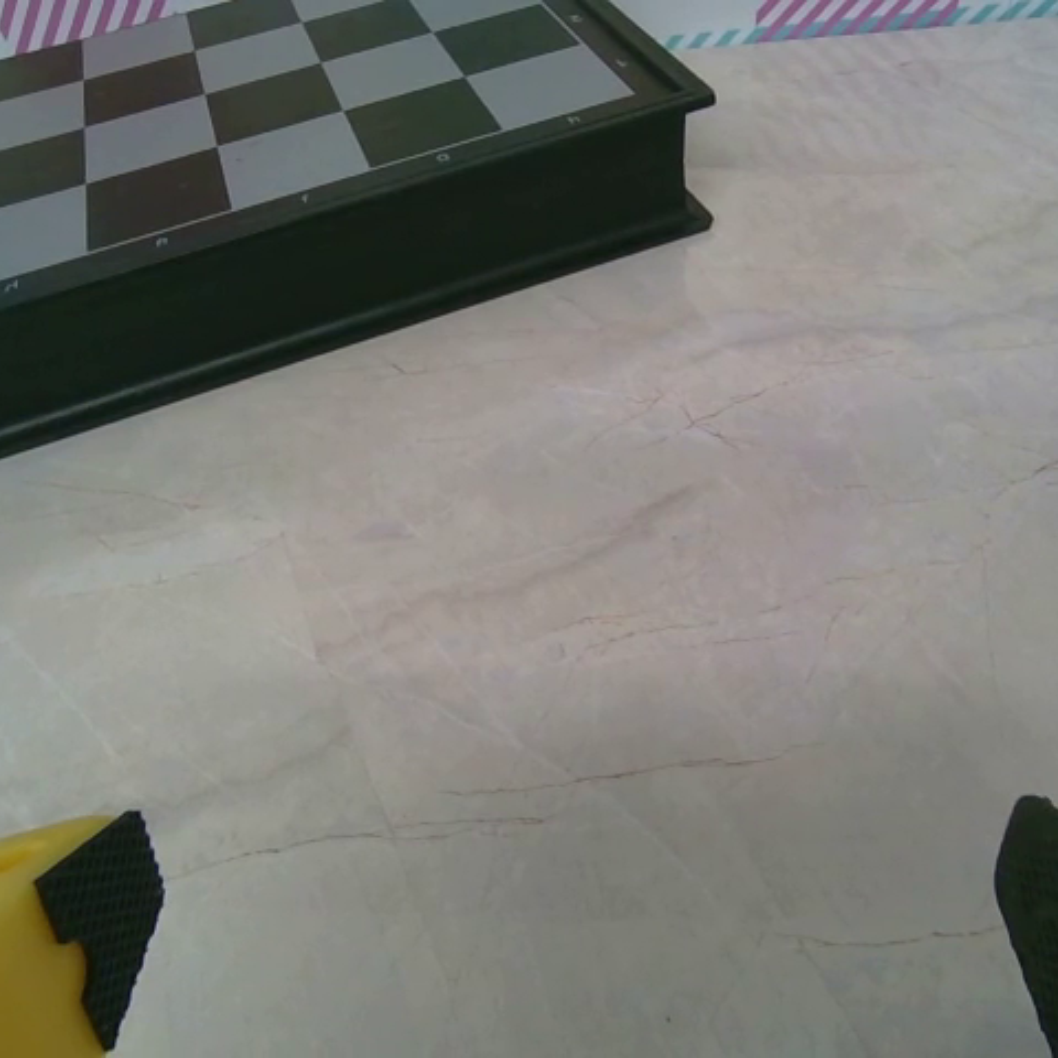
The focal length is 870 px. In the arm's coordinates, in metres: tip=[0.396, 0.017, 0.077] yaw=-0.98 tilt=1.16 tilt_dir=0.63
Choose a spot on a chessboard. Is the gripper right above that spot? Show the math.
Chessboard: pixel (203, 179)
Spot straight below the gripper: (617, 999)
Offset right in the picture ≈ -0.110 m
Offset up in the picture ≈ 0.205 m
Picture right, in the arm's axes = (cos(yaw), sin(yaw)) = (cos(-0.98), sin(-0.98)) = (0.557, -0.830)
Picture up, in the arm's axes = (-sin(yaw), cos(yaw)) = (0.830, 0.557)
Move = offset right · picture right + offset up · picture up = -0.110 · (0.557, -0.830) + 0.205 · (0.830, 0.557) = (0.109, 0.205) m
Goal = tip + move = (0.396, 0.017) + (0.109, 0.205) = (0.505, 0.222) m
Distance to move = √(0.109² + 0.205²) = 0.232 m
Lined up (within 0.02 m)? 0.232 ≥ 0.02, so no
